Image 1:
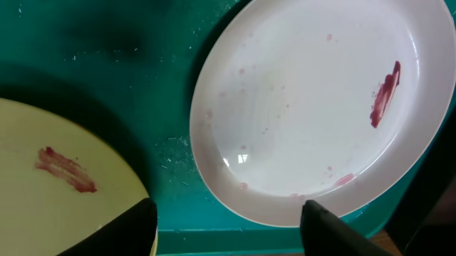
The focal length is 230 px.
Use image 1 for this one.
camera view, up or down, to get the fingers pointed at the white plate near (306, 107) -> up
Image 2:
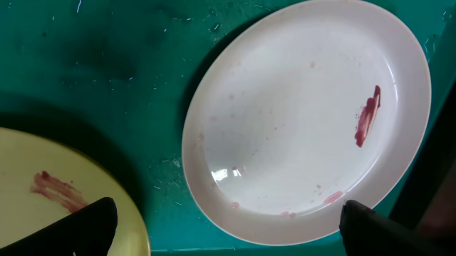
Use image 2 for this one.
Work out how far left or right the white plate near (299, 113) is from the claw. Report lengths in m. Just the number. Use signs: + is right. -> +0.052
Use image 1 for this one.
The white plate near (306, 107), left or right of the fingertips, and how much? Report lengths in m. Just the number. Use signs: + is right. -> +0.056
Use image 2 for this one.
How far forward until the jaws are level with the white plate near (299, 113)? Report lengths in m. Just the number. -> 0.088
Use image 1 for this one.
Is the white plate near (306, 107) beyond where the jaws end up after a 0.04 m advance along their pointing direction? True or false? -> True.
